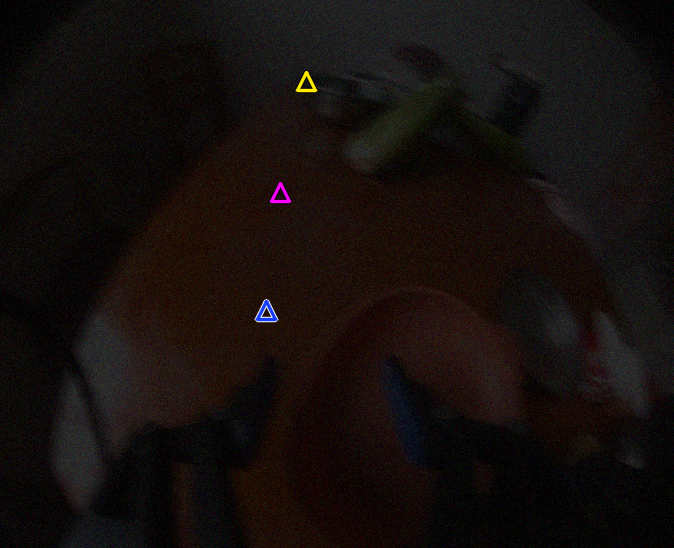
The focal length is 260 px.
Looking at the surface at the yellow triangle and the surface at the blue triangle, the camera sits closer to the surface at the blue triangle.
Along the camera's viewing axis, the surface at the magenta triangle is 9 inches out.
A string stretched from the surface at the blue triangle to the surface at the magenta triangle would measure 5 inches.
